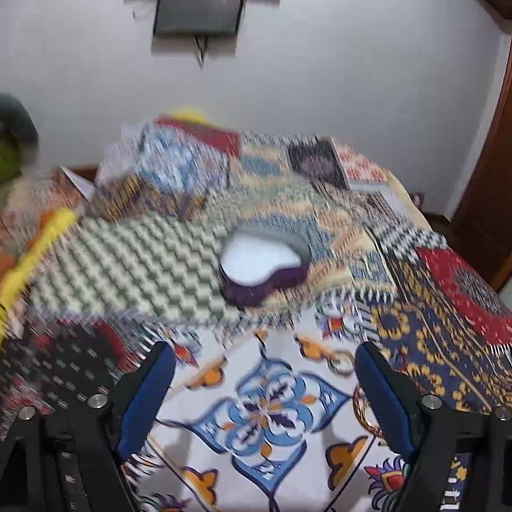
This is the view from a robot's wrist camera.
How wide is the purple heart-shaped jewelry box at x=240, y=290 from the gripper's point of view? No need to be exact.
9 centimetres
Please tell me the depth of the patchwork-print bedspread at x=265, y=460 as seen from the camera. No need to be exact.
13 centimetres
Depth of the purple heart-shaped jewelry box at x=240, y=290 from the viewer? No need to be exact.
26 centimetres
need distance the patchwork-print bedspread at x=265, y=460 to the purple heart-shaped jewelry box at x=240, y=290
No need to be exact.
16 centimetres
